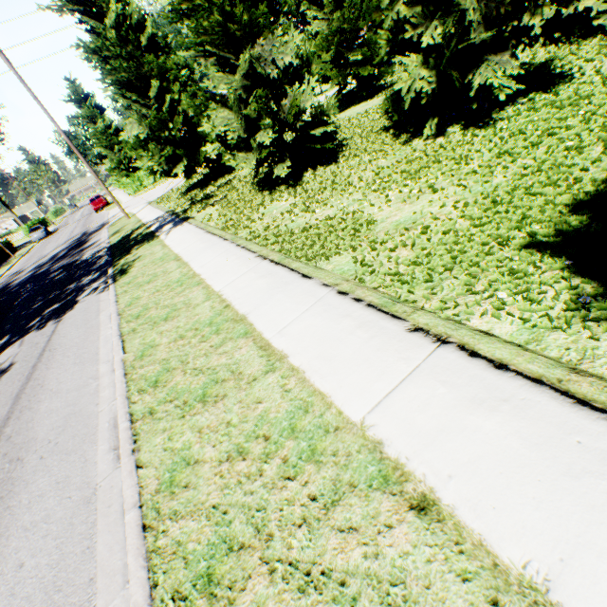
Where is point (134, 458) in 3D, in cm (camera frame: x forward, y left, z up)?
(330, 184, -169)

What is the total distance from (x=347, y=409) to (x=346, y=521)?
0.86 meters

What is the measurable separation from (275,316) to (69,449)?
10.7 ft

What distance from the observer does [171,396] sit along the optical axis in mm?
3871

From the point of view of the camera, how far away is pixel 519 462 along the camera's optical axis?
196cm

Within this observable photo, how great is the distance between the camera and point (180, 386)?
3.96 m

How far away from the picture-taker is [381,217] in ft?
18.5

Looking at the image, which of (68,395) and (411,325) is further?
(68,395)

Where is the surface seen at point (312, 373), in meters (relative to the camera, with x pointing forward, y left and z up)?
(3.24, -0.10, -0.75)

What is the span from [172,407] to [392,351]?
8.86 ft

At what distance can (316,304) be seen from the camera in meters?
4.17

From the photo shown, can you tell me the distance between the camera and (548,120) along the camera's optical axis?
5828 millimetres

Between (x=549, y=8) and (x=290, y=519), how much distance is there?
28.3 feet

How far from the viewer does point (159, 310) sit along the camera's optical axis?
20.2ft

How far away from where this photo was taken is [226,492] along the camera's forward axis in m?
2.58

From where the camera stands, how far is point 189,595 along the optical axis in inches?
83.1

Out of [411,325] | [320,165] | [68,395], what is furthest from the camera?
[320,165]

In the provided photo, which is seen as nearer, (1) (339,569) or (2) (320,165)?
(1) (339,569)

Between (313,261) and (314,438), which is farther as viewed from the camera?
(313,261)

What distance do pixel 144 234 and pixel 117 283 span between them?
16.5ft

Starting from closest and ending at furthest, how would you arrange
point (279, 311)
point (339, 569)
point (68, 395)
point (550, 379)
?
point (339, 569) → point (550, 379) → point (279, 311) → point (68, 395)

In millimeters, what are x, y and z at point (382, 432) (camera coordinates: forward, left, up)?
(2459, -642, -1041)

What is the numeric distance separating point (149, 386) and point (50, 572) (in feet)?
6.44
